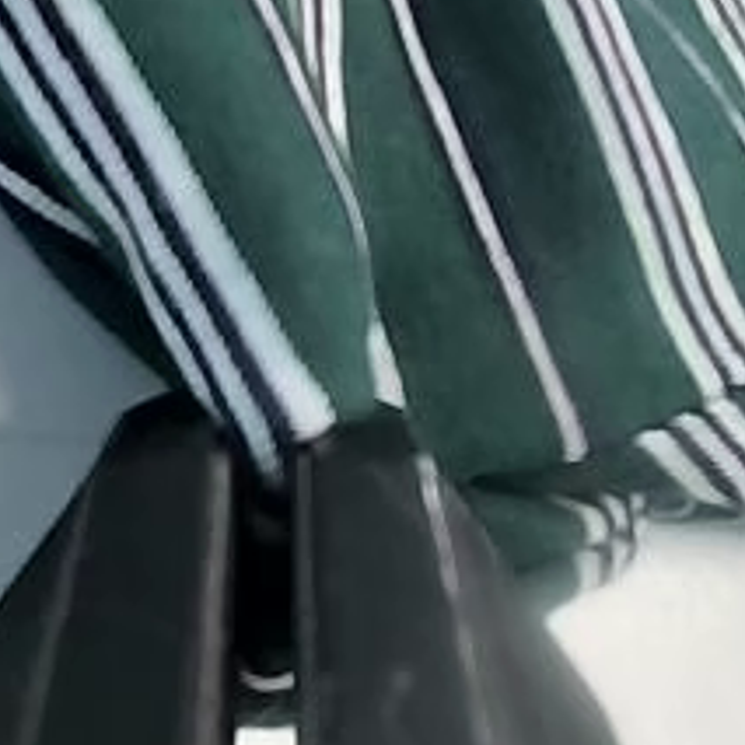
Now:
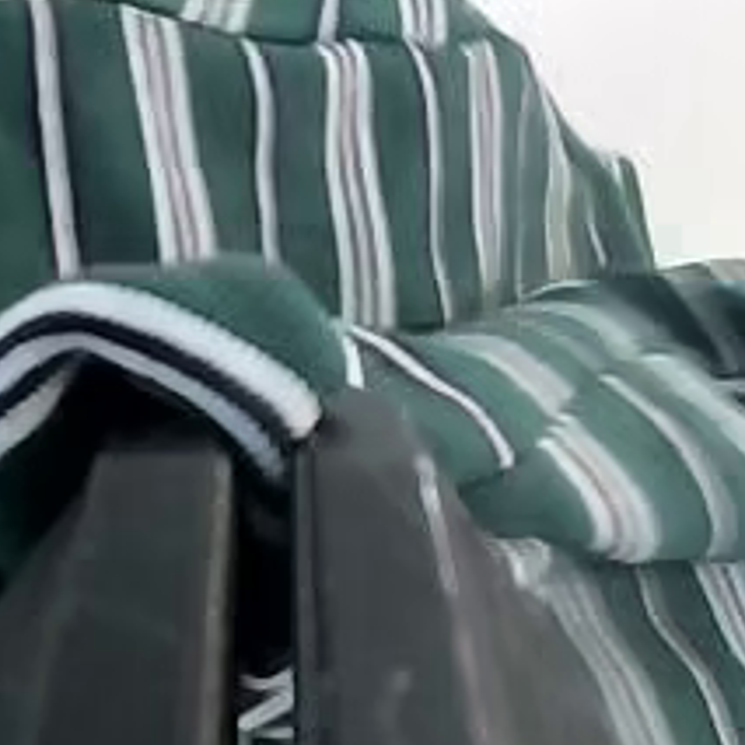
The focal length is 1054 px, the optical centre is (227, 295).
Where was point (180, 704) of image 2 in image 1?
on the gripper
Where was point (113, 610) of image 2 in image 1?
on the gripper
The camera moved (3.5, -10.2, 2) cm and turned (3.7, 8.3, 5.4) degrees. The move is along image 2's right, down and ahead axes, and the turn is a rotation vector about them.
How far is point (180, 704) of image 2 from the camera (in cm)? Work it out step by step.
In image 1: it moves with the camera, so can't triangulate
Estimated depth ≈ 6.0 cm
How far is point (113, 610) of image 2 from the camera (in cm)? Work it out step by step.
In image 1: it moves with the camera, so can't triangulate
Estimated depth ≈ 6.5 cm
